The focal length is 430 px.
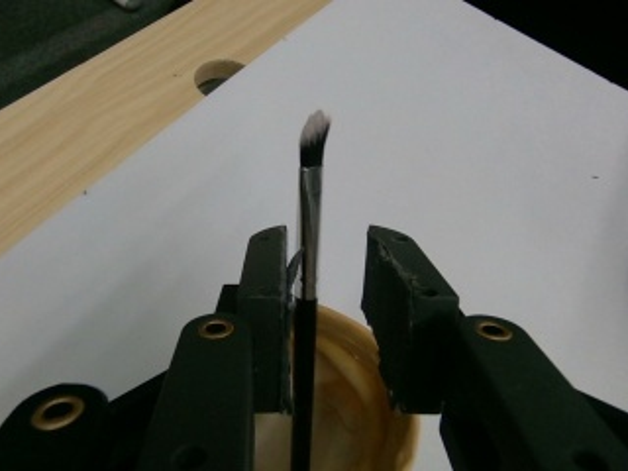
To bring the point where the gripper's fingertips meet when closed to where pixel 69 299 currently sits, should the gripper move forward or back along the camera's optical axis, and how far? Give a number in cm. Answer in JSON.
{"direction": "forward", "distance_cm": 8.3}

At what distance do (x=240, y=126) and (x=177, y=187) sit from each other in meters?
0.07

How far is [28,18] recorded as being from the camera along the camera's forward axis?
1.21 metres

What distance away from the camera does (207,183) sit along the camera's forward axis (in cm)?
25.2

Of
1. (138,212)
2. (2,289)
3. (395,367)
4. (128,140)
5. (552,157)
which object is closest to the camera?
(395,367)

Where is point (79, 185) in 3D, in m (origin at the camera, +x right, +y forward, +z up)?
(-0.144, 0.252, 0.031)

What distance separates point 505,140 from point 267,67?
19.1 cm

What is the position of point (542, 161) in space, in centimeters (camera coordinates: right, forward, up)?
(17.5, 33.5, 5.6)

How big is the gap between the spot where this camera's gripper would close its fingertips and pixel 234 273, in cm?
12.1

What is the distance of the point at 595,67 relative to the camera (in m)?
0.50

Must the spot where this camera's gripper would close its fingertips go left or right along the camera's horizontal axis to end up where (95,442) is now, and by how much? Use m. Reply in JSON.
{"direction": "left", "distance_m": 0.031}

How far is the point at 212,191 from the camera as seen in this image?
9.80 inches

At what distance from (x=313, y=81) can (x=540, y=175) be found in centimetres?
18.4

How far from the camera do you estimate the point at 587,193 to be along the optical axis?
1.080ft

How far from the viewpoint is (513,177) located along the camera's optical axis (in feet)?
1.04

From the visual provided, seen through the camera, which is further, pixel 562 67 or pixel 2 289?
pixel 562 67

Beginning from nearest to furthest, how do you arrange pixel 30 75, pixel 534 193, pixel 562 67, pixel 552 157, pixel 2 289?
pixel 2 289, pixel 534 193, pixel 552 157, pixel 562 67, pixel 30 75

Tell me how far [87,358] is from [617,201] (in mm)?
371

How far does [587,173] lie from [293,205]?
24.2 centimetres

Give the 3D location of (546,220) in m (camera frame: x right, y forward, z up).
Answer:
(0.161, 0.304, 0.010)

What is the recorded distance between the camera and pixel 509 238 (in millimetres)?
286

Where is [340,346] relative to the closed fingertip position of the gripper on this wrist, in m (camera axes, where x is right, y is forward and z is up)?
(0.006, 0.037, -0.031)

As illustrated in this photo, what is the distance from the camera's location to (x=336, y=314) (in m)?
0.13

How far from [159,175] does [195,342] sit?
0.20 meters

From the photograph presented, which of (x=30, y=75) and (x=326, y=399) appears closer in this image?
(x=326, y=399)

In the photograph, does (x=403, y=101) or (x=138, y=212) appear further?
(x=403, y=101)

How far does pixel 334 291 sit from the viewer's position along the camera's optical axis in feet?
0.77
